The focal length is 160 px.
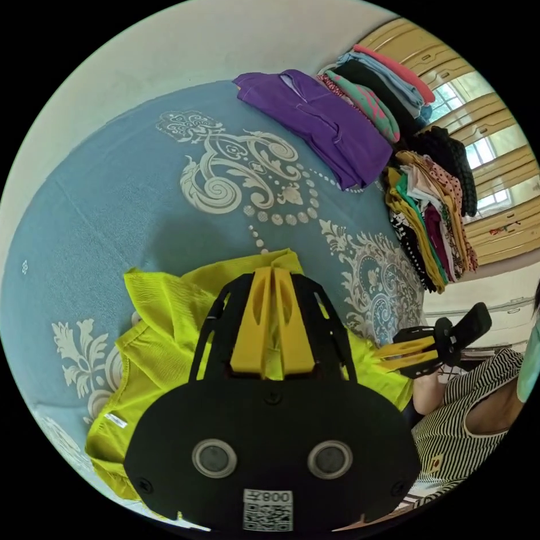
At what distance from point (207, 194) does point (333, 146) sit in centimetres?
30.2

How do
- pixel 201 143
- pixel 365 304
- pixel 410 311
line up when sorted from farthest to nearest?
pixel 410 311
pixel 365 304
pixel 201 143

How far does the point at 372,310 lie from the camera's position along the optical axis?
0.956 feet

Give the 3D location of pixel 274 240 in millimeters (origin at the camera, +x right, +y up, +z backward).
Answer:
(6, 43, -234)

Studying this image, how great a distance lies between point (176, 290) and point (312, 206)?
10.09 inches

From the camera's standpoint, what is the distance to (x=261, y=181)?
0.804ft

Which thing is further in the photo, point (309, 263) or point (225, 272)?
point (309, 263)

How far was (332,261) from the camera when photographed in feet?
0.878

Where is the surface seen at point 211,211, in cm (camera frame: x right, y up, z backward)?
(-8.0, 8.1, -20.5)

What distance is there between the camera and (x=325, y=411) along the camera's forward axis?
0.039m

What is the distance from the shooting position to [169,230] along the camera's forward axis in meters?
0.179

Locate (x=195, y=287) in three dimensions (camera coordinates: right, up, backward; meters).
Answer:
(-0.069, -0.016, -0.139)

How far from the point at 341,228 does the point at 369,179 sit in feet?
0.538

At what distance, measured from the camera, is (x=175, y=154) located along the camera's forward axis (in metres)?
0.195

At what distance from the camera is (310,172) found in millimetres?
298

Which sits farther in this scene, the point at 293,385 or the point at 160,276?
the point at 160,276

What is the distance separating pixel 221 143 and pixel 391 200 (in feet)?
1.591

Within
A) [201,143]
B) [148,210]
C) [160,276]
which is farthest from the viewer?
[201,143]

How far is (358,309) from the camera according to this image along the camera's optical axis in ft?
0.898

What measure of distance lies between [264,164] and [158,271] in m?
0.246

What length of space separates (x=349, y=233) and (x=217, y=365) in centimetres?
32.8

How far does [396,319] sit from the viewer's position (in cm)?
32.6
